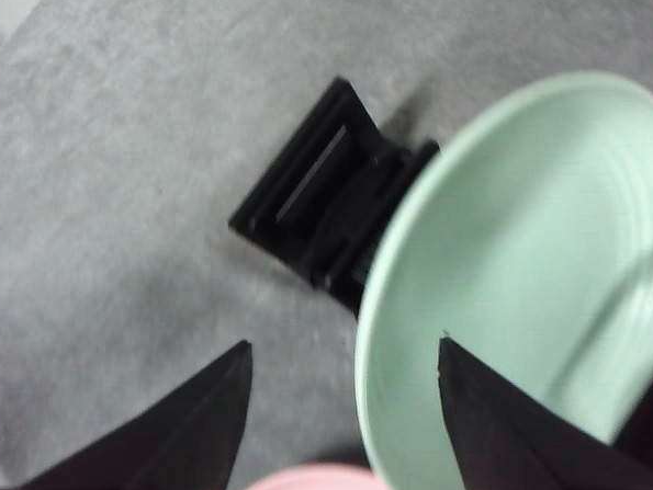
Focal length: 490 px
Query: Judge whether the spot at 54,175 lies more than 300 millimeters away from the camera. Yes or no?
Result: yes
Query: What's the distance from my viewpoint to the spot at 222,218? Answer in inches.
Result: 16.1 inches
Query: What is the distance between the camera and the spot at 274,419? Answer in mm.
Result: 339 millimeters
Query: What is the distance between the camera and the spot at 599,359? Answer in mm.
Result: 257 millimeters
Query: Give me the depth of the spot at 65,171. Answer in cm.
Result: 49.5 centimeters
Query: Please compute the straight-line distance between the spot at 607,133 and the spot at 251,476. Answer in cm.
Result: 29.1 centimeters
